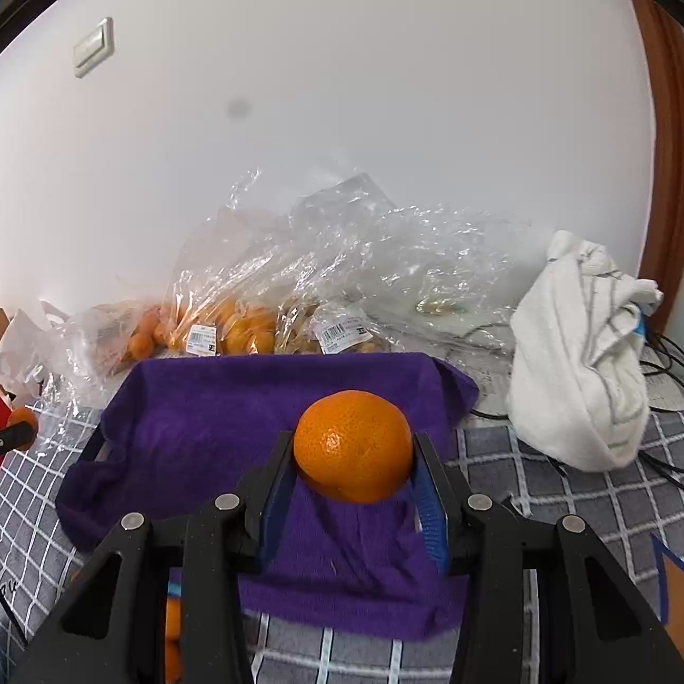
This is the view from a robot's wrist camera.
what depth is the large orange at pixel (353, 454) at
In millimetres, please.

approx. 99 millimetres

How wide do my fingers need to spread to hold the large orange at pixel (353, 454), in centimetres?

approx. 4.0 centimetres

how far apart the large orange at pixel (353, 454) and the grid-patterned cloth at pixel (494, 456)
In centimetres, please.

approx. 17.1 centimetres

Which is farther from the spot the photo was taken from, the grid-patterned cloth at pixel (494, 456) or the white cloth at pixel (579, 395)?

the grid-patterned cloth

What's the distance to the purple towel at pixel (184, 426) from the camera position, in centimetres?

approx. 28.8 centimetres

